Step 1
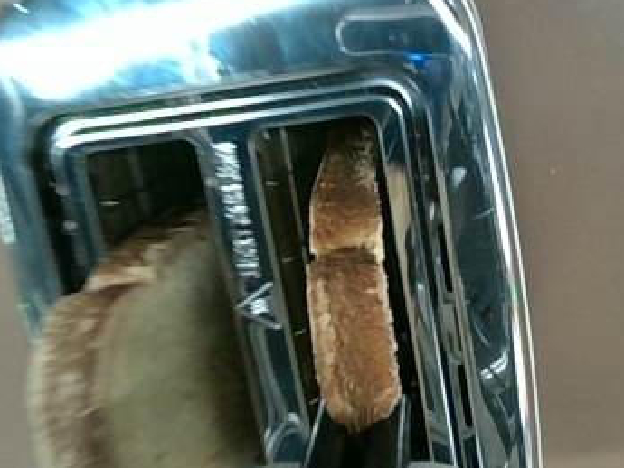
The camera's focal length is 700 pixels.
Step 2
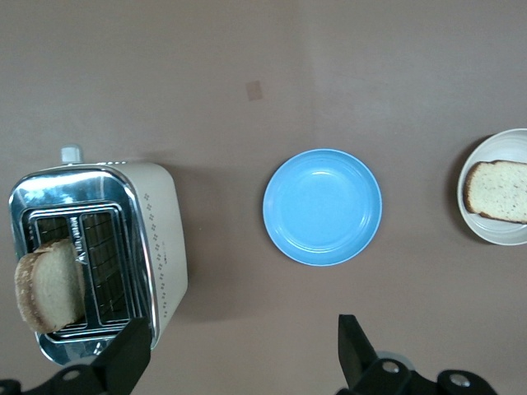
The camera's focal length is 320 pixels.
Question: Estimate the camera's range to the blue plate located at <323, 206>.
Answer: ~54.8 centimetres

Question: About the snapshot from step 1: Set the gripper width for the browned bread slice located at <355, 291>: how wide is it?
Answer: ~1.8 centimetres

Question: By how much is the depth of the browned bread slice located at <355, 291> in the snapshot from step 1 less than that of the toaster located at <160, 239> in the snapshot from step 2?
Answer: 27.0 centimetres

